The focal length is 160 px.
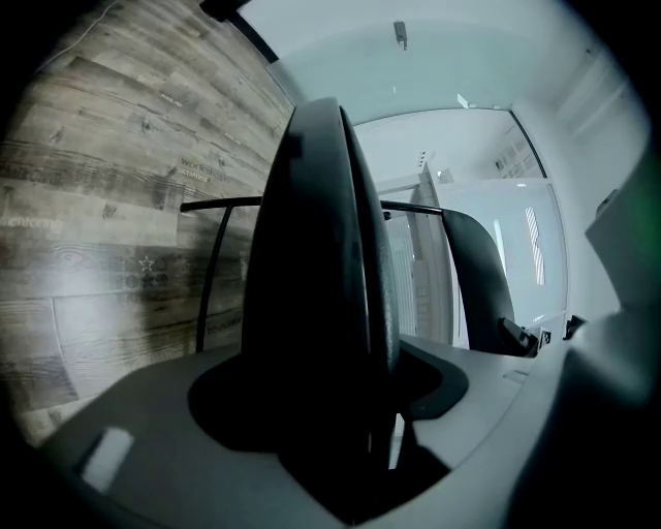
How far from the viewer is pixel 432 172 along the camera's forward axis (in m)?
0.554

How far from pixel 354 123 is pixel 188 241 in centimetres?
176.4

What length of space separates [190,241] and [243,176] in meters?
0.359

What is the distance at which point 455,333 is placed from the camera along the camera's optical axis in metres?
0.516

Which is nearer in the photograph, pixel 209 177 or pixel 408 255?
pixel 209 177

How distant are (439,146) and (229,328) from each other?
331.5 centimetres

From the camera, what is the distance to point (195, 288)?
352 mm

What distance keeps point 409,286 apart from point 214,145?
1.302 metres

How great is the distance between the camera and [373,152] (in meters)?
2.051

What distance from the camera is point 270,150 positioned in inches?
28.15

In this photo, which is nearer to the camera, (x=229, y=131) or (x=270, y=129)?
(x=229, y=131)

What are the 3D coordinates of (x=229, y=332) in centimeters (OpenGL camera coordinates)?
(-31.7, -22.3, -42.5)

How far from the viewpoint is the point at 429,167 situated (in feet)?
1.818

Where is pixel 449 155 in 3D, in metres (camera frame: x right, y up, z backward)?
(2.190, 1.947, -2.055)

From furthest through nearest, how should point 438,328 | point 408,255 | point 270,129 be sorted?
1. point 408,255
2. point 270,129
3. point 438,328

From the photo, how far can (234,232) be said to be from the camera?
0.502 metres

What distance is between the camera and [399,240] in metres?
1.072
